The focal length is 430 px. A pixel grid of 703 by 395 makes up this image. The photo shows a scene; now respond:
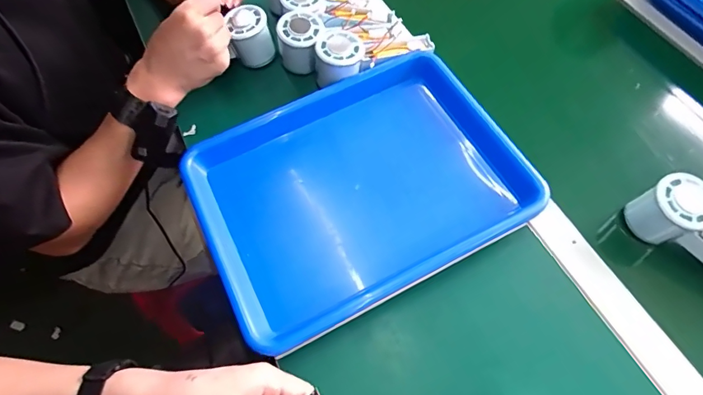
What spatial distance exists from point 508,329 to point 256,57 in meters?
0.446

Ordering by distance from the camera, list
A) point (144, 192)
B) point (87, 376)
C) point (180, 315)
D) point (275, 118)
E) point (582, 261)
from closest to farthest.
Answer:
point (87, 376)
point (582, 261)
point (275, 118)
point (144, 192)
point (180, 315)

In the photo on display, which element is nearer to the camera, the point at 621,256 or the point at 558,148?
the point at 621,256

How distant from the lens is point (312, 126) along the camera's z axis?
51.5 cm

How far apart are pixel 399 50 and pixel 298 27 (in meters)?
0.130

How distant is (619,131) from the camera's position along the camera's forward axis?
1043mm

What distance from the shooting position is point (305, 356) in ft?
1.340

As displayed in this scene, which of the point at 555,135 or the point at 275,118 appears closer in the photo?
the point at 275,118

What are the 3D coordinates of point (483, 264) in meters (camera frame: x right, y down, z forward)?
(0.140, 0.072, 0.453)

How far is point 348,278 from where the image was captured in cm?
43.4

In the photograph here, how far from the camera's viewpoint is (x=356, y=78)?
0.523 meters

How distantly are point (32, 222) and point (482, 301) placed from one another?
18.83 inches

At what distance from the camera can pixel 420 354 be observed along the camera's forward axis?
0.415 meters

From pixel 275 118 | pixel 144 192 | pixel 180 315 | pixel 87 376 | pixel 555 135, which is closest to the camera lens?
pixel 87 376

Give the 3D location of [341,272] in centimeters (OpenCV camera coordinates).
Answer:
(-1.0, 7.8, 43.9)

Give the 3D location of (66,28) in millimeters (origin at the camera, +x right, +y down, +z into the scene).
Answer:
(-348, -206, 520)

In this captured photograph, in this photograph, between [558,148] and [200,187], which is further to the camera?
[558,148]

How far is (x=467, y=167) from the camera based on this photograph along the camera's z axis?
0.489 meters

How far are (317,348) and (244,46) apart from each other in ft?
1.237

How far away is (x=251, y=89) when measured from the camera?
1.860 ft

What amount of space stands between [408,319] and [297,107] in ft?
0.894

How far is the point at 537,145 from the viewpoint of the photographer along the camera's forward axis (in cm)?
108.4

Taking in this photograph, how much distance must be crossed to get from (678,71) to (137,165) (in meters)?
1.153
